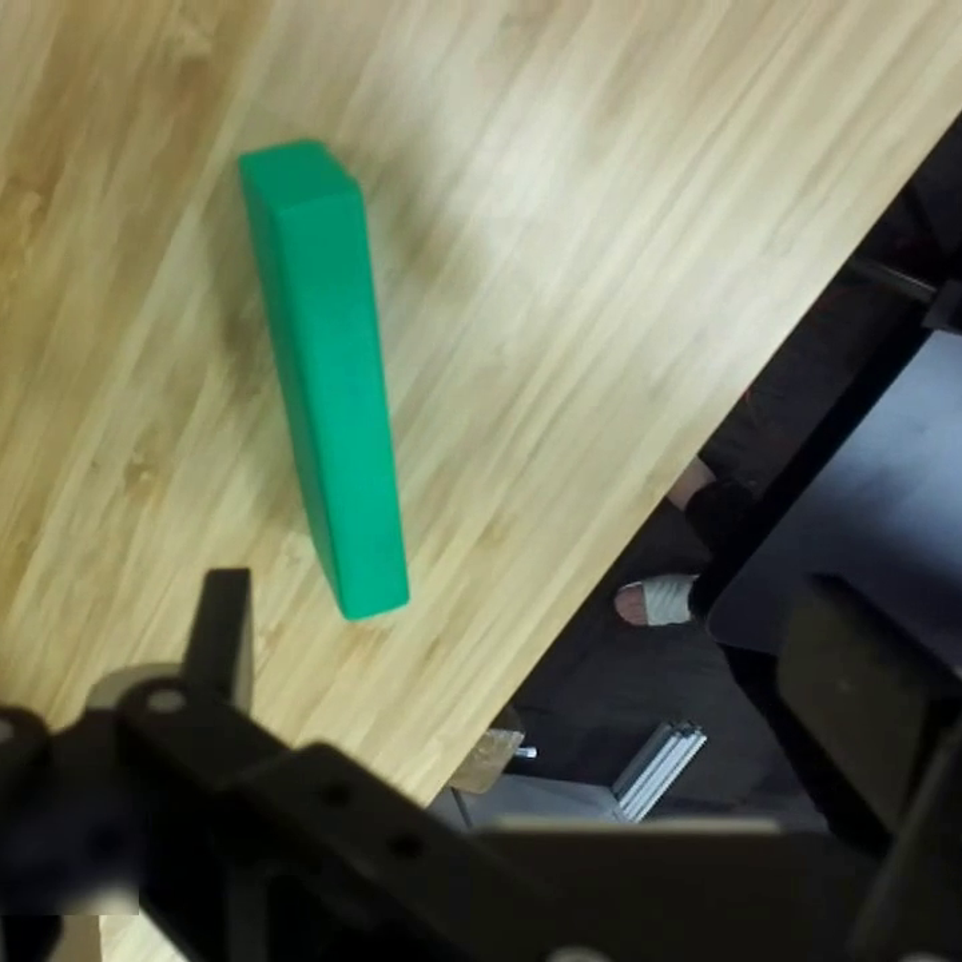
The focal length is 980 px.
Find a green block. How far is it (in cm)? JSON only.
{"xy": [297, 185], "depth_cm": 15.2}
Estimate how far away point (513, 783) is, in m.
1.689
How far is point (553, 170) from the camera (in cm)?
18.5
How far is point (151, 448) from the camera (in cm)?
19.7
